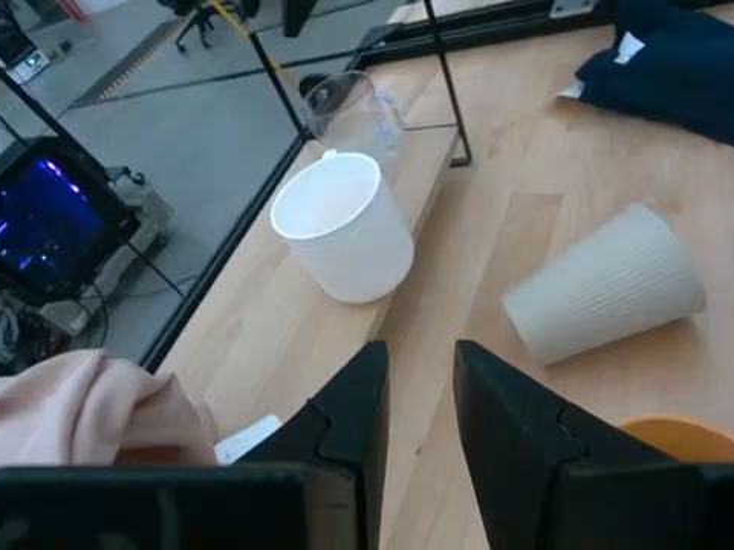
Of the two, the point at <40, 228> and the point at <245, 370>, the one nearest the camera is the point at <245, 370>.
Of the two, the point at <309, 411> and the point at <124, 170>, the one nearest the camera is the point at <309, 411>.
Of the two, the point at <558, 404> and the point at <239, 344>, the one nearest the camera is the point at <558, 404>.
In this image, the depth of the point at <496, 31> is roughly 66.0 cm.
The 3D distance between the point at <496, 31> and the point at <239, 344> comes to 53.4 cm.
